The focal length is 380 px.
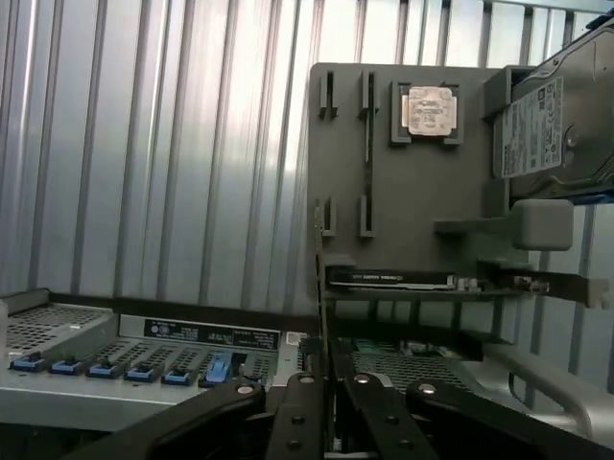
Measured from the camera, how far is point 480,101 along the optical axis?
34.5 centimetres

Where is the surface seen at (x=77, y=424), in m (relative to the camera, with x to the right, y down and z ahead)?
(-0.112, 0.093, 0.182)

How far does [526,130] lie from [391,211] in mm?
121

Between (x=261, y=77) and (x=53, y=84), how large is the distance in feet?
0.629

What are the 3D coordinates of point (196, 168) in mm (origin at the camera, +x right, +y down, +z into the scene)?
(-100, -61, 345)

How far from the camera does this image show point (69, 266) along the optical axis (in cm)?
34.1

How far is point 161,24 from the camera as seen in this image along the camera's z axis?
347 millimetres

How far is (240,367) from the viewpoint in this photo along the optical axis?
0.939 feet

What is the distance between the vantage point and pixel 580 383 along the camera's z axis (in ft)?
0.731

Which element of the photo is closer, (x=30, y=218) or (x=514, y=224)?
(x=514, y=224)

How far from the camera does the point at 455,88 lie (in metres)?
0.334

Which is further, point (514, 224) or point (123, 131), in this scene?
point (123, 131)

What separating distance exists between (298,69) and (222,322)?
243mm

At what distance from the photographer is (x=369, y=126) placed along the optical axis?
0.330 m

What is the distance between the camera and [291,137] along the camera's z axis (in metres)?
0.349

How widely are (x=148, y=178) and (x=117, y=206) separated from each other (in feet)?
0.124

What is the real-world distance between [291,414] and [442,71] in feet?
1.134

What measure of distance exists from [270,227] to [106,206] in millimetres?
150

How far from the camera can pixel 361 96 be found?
0.338 meters

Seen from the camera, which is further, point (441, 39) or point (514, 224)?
point (441, 39)

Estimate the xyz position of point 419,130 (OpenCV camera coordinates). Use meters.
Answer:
(0.100, -0.091, 0.330)

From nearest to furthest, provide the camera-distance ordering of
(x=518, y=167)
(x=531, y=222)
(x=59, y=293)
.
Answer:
(x=531, y=222) → (x=518, y=167) → (x=59, y=293)

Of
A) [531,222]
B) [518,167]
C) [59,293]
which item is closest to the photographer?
[531,222]
